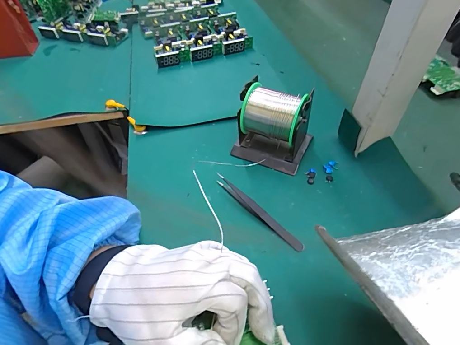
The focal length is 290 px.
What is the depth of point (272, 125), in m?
0.34
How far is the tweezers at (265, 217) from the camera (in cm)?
32.9
